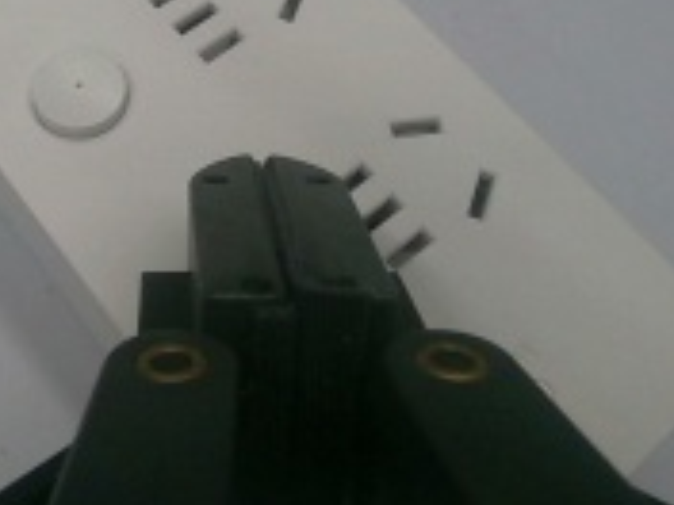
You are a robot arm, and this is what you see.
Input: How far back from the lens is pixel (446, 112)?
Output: Roughly 0.128m.
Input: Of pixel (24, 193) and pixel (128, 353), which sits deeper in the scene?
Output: Pixel (24, 193).
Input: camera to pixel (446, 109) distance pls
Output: Roughly 0.128m.
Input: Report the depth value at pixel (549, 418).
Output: Roughly 0.068m.
